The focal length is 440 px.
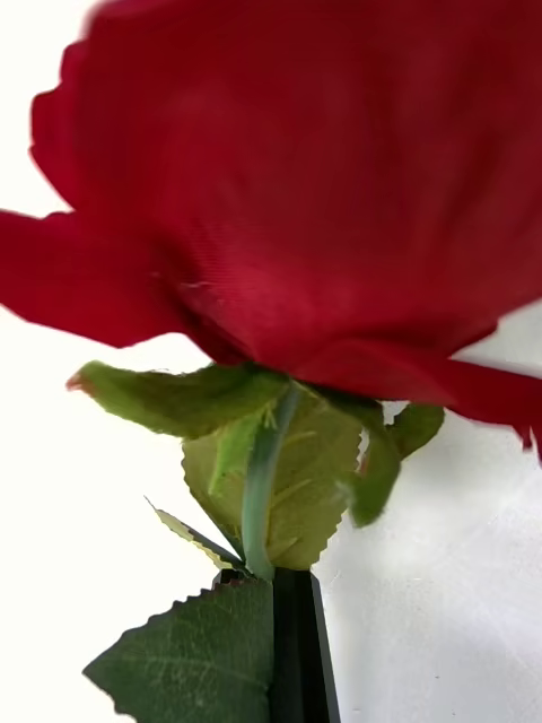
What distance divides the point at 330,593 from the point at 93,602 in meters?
0.094

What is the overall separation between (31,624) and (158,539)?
71mm

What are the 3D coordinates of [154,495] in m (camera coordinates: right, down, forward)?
(-0.043, 0.050, 0.164)

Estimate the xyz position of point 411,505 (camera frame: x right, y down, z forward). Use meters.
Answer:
(0.048, 0.048, 0.148)

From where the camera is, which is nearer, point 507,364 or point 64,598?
point 507,364

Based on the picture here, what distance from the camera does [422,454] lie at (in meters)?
0.146

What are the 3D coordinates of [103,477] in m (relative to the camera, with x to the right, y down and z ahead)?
(-0.063, 0.044, 0.167)

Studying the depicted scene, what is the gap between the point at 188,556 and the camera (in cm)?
16.4

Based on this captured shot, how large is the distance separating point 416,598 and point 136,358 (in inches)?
5.07

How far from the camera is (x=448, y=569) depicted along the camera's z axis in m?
0.147

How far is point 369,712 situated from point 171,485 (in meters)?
0.108

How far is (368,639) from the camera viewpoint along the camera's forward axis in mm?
154

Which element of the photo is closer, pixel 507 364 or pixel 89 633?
pixel 507 364

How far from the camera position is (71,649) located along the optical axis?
0.581 ft

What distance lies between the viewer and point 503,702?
0.485 ft

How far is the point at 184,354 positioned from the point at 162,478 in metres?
0.047

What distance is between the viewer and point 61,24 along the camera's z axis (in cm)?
15.5

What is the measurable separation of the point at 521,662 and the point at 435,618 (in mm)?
30

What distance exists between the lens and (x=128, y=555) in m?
0.169

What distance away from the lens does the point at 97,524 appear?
170mm

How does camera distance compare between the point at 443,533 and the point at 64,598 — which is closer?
the point at 443,533
